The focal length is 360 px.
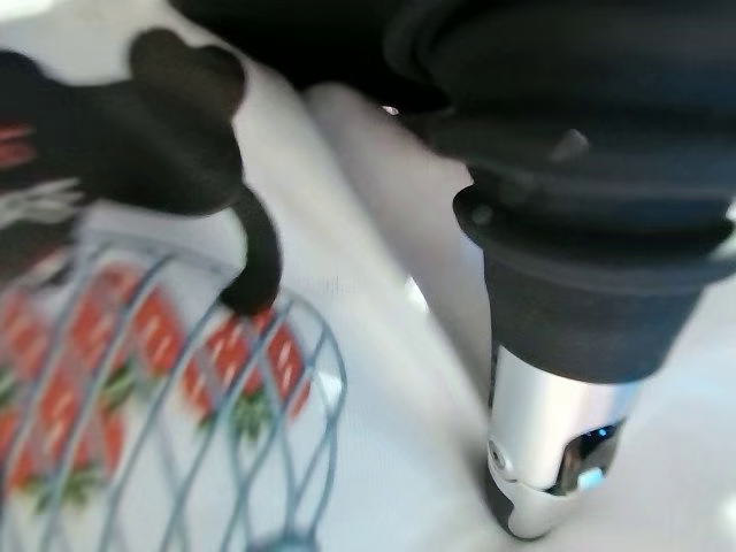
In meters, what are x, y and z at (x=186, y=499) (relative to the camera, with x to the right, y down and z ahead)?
(-0.086, 0.093, 0.165)

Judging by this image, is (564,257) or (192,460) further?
(192,460)

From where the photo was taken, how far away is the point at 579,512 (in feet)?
0.697

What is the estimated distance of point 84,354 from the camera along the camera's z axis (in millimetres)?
169

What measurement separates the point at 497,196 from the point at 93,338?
0.610ft

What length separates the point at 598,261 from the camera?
75mm

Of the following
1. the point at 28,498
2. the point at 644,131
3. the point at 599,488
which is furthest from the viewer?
the point at 599,488

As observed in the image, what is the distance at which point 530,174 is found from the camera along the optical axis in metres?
0.074

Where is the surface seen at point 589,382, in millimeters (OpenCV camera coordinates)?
(59, 24, 100)

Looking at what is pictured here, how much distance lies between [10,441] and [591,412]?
0.225 m

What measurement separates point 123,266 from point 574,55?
20.0 cm

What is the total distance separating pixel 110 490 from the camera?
0.159 m

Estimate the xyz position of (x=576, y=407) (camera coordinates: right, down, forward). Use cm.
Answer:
(5.8, 3.2, 10.4)

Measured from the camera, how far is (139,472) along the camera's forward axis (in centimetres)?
16.3

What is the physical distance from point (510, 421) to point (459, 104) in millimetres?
96

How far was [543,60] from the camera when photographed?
68mm

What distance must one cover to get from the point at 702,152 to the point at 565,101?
32 millimetres

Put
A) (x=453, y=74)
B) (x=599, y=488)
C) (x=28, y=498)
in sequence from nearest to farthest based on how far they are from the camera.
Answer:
(x=453, y=74), (x=28, y=498), (x=599, y=488)

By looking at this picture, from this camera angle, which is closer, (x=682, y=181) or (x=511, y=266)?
(x=682, y=181)

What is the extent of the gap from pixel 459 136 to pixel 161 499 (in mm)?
190

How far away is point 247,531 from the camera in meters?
0.169

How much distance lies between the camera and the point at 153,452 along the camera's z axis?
16.6 cm

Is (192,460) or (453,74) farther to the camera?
(192,460)
